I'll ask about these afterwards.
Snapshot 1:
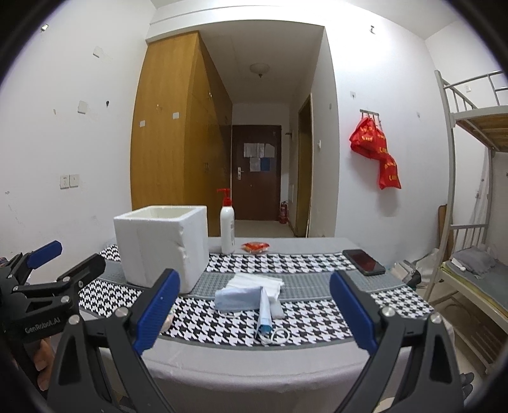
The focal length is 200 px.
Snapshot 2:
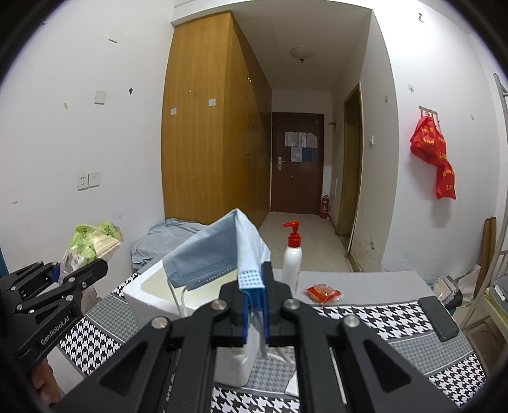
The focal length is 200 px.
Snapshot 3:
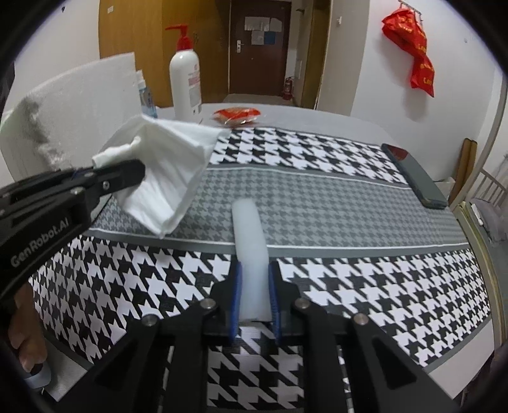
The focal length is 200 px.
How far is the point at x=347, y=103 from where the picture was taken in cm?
104.8 centimeters.
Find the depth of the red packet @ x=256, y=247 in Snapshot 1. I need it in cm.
59.9 centimeters.
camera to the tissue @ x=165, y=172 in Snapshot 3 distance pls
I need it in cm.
It's about 11.7 centimeters away.
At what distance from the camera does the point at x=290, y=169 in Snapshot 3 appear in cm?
Depth: 23.0 centimeters.
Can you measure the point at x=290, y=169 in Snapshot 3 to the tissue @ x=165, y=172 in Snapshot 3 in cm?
15.6 centimeters or so.
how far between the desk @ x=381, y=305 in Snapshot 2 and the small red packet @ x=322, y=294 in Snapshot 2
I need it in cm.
I get 16.5 centimeters.
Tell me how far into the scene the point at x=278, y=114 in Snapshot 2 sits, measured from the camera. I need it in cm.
Around 346.0 centimeters.
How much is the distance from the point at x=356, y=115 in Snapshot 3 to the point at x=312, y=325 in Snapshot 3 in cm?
Estimated: 135.3 centimeters.
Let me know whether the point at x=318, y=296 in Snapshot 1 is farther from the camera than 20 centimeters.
Yes.
